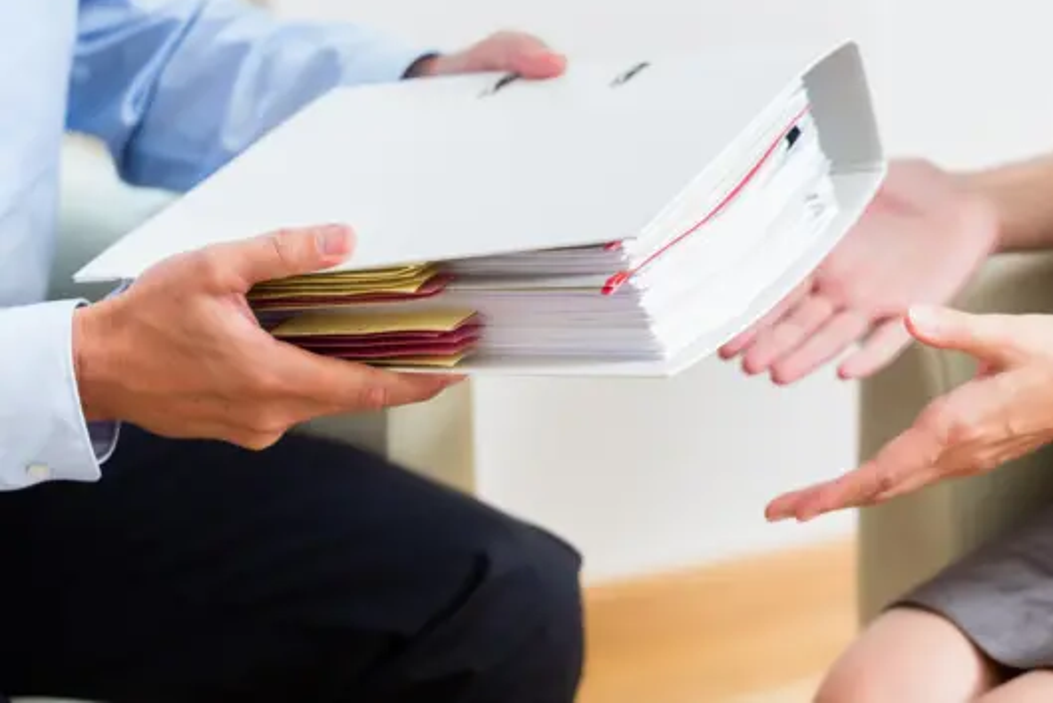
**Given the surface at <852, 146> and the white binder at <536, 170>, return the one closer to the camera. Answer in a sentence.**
Comparing the surface at <852, 146> and the white binder at <536, 170>, the smaller distance from the camera belongs to the white binder at <536, 170>.

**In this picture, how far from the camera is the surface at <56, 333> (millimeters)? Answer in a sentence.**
The distance between the lens and the surface at <56, 333> is 1002 mm.

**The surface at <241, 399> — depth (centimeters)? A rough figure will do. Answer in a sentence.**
The camera is separated from the surface at <241, 399> by 98 cm.

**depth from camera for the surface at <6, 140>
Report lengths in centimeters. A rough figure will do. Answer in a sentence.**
Looking through the camera, the surface at <6, 140> is about 111 cm away.

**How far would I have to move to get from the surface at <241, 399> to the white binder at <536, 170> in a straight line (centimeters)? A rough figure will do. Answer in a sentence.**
From the surface at <241, 399> to the white binder at <536, 170> it is 15 cm.

